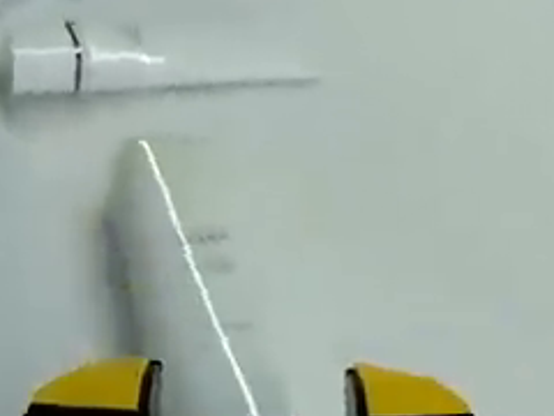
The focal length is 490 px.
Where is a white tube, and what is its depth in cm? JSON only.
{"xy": [77, 58], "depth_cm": 22.6}
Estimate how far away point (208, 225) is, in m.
0.173
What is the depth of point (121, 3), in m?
0.319
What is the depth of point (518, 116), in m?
0.384
